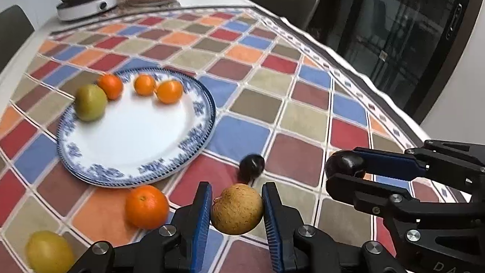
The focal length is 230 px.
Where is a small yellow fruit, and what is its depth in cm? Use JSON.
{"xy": [236, 212], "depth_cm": 10.2}
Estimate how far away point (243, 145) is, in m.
0.27
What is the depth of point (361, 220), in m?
0.21
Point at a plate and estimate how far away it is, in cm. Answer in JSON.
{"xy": [144, 139], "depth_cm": 25.2}
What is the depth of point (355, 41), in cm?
129.2
